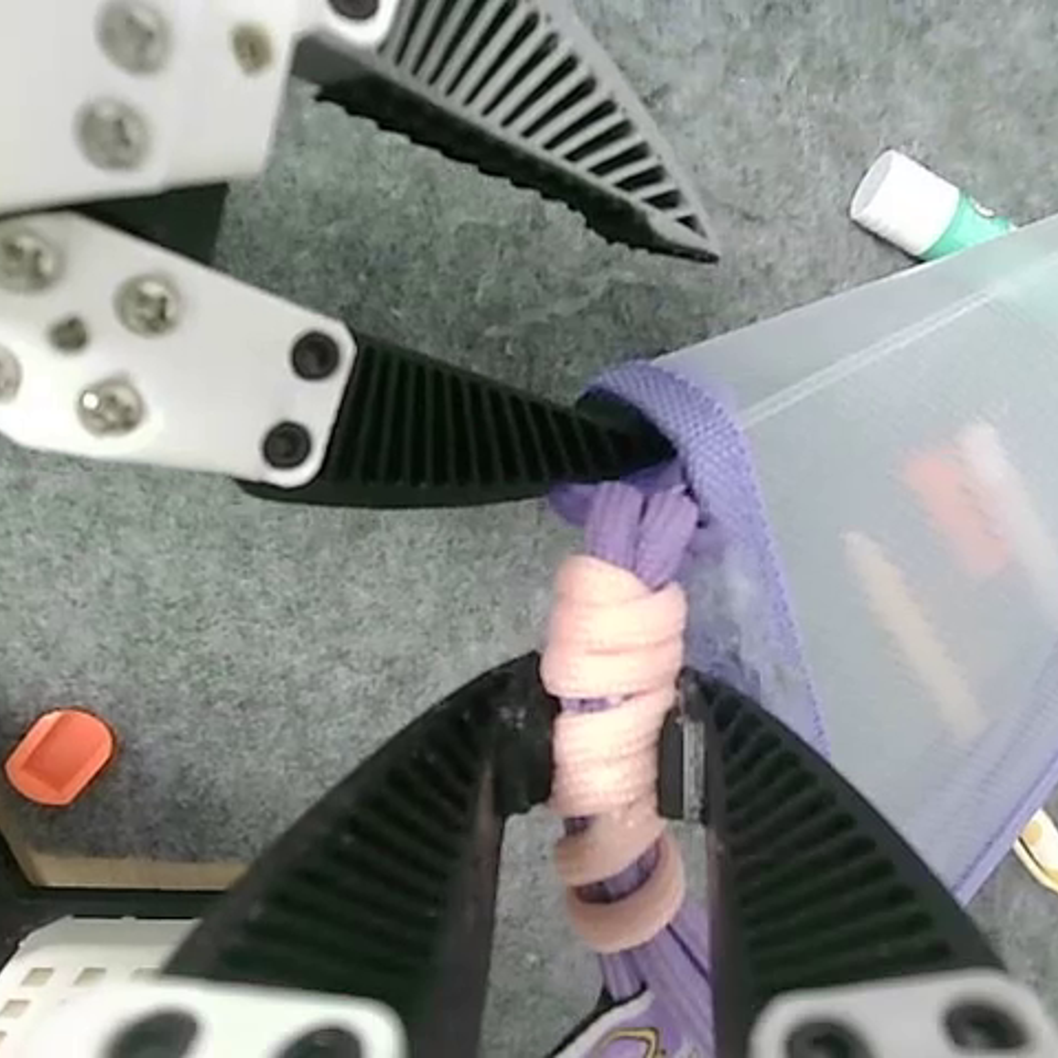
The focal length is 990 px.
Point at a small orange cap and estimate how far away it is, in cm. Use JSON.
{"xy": [58, 757], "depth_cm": 23.3}
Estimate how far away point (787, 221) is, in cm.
26.9
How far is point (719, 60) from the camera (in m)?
0.262
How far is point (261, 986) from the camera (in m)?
0.074
